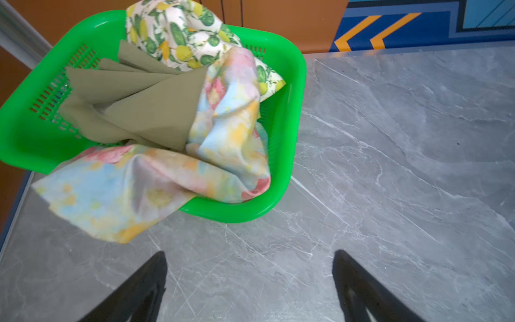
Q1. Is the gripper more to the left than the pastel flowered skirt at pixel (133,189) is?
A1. Nope

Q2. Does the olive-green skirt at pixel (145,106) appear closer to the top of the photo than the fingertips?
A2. Yep

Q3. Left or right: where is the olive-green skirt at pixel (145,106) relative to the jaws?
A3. Left

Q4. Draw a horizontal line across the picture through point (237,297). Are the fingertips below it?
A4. Nope

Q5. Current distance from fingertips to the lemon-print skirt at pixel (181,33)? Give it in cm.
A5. 23.3 cm

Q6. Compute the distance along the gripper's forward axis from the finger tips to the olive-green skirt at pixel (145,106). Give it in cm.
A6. 17.8 cm

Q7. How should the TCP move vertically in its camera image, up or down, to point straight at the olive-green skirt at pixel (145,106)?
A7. Up

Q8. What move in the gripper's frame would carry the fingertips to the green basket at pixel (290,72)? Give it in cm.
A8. Right 6.0 cm; up 7.3 cm; forward 22.6 cm

